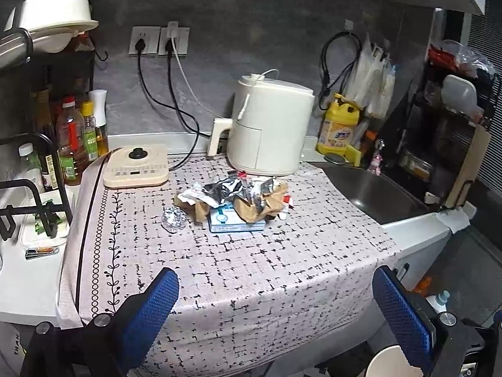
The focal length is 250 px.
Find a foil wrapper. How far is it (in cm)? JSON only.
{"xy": [174, 217], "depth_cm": 41.8}
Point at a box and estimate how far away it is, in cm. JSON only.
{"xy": [224, 219], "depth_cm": 45.2}
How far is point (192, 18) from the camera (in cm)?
53.2
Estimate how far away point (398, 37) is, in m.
0.808
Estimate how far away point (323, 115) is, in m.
0.905
